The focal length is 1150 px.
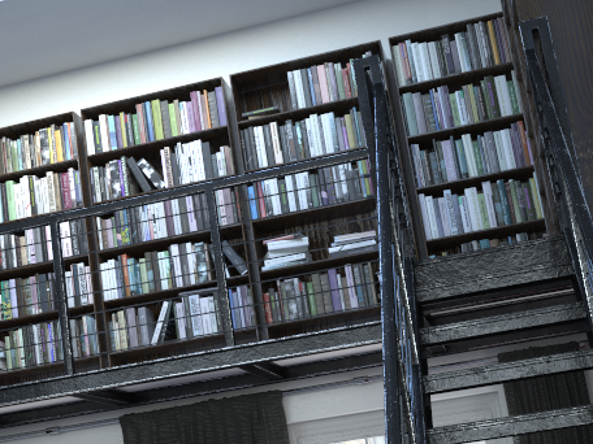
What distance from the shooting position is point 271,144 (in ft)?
20.9

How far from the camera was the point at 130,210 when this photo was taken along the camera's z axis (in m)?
6.45

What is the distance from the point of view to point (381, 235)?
3.45m

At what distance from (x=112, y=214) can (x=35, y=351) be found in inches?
36.6

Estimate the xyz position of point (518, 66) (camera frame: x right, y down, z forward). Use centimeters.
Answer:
(101, -71, 542)

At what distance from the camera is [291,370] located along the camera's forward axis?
628 cm

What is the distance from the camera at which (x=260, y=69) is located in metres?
6.46

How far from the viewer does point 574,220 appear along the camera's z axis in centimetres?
361

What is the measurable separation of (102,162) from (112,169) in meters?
0.19

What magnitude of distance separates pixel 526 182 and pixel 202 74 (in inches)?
77.9

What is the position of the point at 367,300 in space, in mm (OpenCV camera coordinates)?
(368, 413, 6057)

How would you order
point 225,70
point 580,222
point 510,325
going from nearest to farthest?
point 580,222, point 510,325, point 225,70

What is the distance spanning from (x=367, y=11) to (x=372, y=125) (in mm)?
2486

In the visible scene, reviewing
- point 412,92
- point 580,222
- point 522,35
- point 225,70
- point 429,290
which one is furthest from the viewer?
point 225,70

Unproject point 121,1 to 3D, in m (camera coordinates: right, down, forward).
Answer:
(-0.95, -1.19, 6.25)

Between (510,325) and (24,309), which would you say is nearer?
(510,325)

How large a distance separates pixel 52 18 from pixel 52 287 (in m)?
1.50

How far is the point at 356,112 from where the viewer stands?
6.31m

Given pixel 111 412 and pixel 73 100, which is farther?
pixel 73 100

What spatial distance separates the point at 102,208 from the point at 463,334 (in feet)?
8.25

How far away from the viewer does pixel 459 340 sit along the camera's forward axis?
391 cm

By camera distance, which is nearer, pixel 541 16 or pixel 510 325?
pixel 510 325

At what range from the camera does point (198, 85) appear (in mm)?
6533
